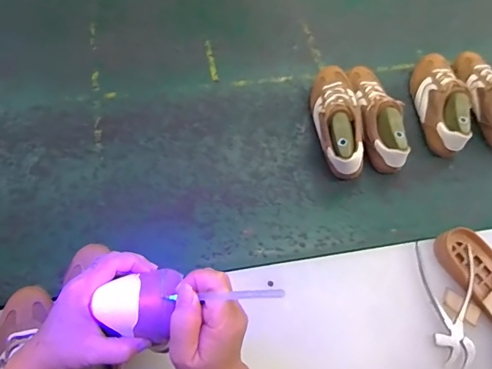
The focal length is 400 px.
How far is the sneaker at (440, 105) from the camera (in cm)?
86.5
